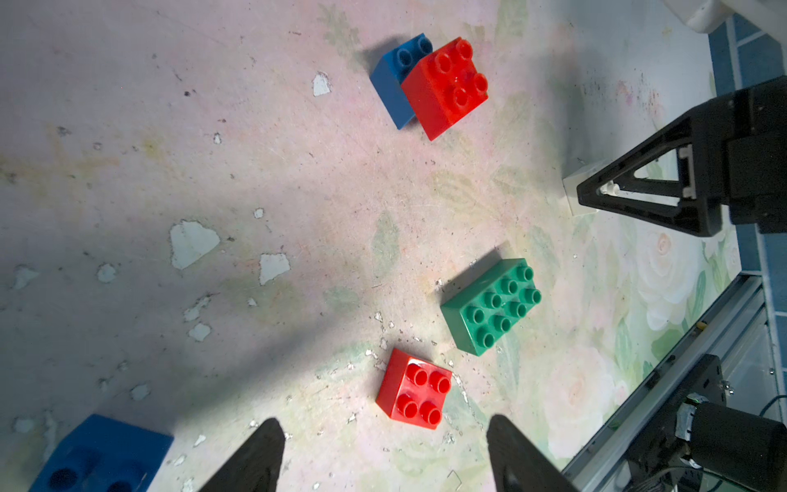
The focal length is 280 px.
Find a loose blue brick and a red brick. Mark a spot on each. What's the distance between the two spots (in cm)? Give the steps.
Loose blue brick: at (102, 461), depth ≈ 9.4 cm
Red brick: at (415, 389), depth ≈ 14.7 cm
Difference across the image ≈ 11.4 cm
Depth difference = 14.7 − 9.4 = 5.3 cm
Straight-line distance = √(difference across the image² + depth difference²) = √(11.4² + 5.3²) = 12.6 cm
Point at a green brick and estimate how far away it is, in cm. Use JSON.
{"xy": [490, 306], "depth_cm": 16.3}
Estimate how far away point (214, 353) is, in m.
0.125
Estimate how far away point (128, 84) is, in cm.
11.2
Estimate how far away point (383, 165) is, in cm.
15.9
